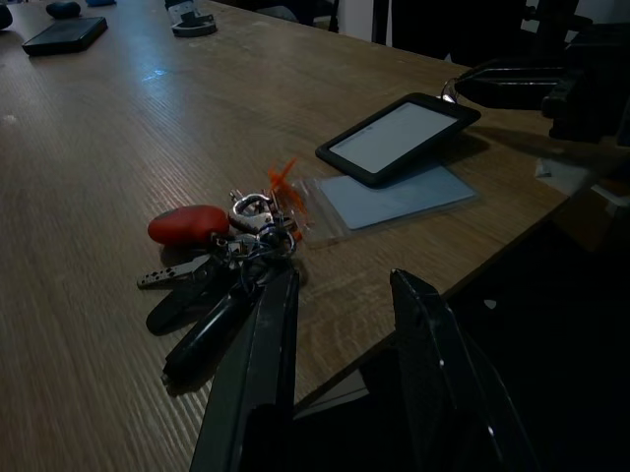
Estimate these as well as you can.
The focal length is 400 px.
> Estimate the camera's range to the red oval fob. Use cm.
20.9 centimetres
